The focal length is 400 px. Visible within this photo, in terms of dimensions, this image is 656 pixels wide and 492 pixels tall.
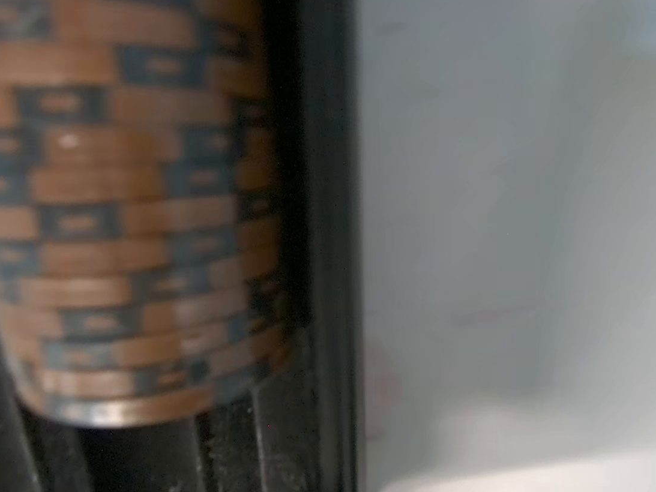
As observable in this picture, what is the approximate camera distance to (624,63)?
0.078 m

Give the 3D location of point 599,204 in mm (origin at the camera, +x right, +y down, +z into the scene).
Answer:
(54, -7, 82)

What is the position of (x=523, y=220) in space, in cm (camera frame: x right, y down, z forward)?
(4.0, -0.4, 8.4)

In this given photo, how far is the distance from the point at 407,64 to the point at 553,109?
29mm

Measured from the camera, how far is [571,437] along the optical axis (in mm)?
93

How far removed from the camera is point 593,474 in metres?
0.095

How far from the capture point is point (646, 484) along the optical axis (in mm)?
94

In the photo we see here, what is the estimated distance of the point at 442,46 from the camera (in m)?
0.079

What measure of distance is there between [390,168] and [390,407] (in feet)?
0.172

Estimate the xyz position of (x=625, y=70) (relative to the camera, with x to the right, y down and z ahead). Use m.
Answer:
(0.054, -0.029, 0.078)

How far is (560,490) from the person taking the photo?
96 millimetres

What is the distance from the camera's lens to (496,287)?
8.7 cm

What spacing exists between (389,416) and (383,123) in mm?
63

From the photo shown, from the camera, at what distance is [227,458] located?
99 mm

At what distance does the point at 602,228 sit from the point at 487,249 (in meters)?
0.023

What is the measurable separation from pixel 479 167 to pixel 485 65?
17 millimetres

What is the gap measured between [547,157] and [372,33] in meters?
0.040

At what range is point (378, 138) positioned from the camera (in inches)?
3.27
